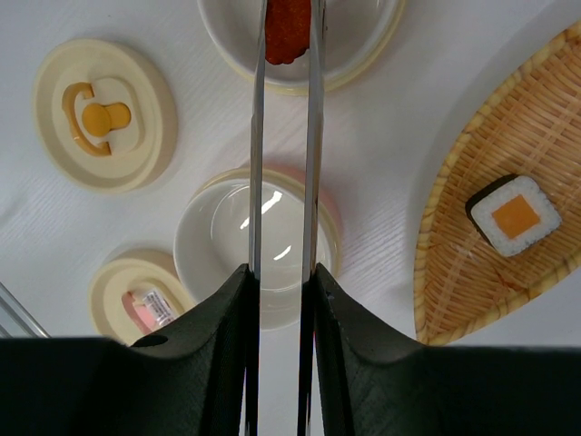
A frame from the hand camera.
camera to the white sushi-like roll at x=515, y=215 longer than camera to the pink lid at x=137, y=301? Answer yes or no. No
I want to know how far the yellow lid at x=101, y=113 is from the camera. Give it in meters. 0.265 meters
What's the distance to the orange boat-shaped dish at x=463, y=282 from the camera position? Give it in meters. 0.245 meters
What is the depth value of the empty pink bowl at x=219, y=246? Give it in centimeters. 27.9 centimeters
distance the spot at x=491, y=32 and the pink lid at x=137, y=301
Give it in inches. 13.1 inches
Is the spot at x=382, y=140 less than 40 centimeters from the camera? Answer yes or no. Yes
